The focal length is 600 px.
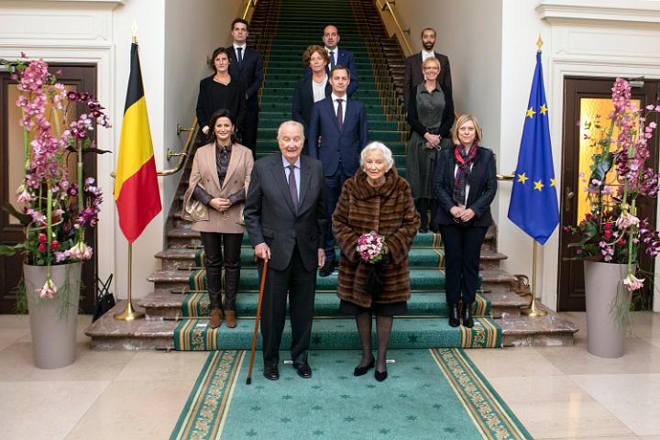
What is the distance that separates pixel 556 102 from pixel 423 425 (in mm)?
4029

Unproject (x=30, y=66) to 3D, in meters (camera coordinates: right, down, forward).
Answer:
(-2.14, -1.10, 4.29)

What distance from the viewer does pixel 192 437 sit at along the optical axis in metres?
3.33

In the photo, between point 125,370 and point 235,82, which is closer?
point 125,370

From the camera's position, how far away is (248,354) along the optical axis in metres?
4.72

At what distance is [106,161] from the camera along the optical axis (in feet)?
19.6

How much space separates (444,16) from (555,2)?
2.53 m

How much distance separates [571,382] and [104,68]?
502 centimetres

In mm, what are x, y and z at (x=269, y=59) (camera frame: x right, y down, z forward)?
(-1010, -2707, 10094)

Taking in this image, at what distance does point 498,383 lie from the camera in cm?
419

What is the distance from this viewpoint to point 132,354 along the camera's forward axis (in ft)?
15.6

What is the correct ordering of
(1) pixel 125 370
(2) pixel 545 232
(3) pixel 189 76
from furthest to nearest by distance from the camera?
1. (3) pixel 189 76
2. (2) pixel 545 232
3. (1) pixel 125 370

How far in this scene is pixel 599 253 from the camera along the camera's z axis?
16.4 feet

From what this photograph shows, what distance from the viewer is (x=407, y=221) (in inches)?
162

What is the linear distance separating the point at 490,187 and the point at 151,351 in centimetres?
302

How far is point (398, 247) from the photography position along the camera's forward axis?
158 inches

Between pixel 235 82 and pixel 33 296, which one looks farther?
pixel 235 82

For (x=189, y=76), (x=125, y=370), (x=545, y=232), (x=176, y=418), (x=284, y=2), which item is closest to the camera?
(x=176, y=418)

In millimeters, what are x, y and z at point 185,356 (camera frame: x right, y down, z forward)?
(-1130, 1065, 4695)

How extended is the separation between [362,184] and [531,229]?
7.11 ft

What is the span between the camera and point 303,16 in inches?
479

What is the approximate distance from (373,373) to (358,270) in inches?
31.4
